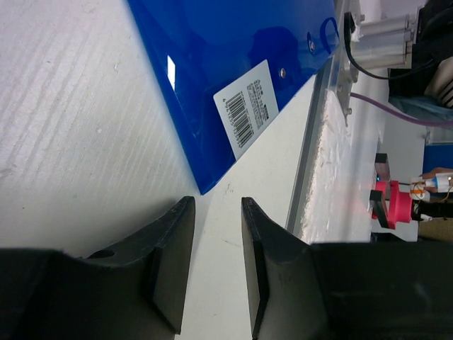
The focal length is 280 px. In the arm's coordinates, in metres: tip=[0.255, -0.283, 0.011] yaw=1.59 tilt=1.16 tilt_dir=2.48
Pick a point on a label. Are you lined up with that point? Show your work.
Label: pixel (248, 110)
Spot straight below the gripper: (192, 200)
Error right in the image: about 0.041 m
Error up in the image: about 0.055 m
Image right, in the arm's axes = (cos(yaw), sin(yaw)) = (cos(1.59), sin(1.59)) = (-0.019, 1.000)
Image up, in the arm's axes = (-sin(yaw), cos(yaw)) = (-1.000, -0.019)
Move = error right * image right + error up * image up = 0.041 * (-0.019, 1.000) + 0.055 * (-1.000, -0.019) = (-0.056, 0.040) m
New position = tip + move = (0.255, -0.283) + (-0.056, 0.040) = (0.199, -0.243) m
Distance to move = sqrt((-0.056)^2 + 0.040^2) = 0.069 m
Lined up (within 0.02 m)? 0.069 >= 0.02, so no
